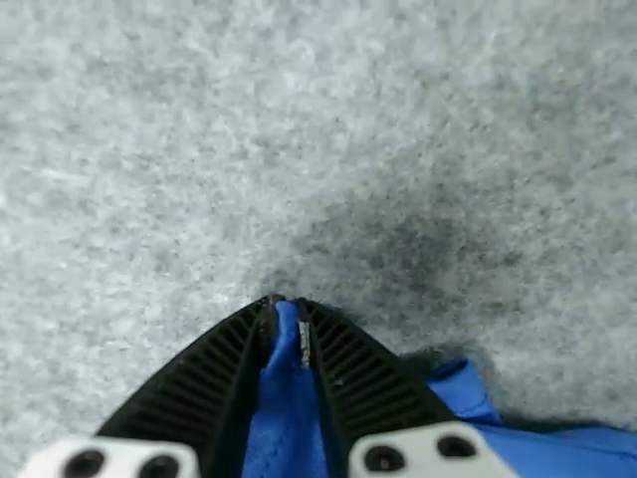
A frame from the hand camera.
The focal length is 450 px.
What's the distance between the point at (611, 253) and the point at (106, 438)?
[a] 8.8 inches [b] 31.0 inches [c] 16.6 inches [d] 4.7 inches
d
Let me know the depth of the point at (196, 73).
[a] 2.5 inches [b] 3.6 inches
b
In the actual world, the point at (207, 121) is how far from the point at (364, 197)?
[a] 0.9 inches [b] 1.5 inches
b
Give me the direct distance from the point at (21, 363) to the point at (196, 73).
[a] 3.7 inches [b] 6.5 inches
a
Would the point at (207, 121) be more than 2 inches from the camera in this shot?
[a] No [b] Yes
b
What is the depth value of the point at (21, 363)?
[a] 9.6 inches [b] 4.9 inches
b
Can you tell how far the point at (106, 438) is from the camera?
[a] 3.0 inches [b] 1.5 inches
a
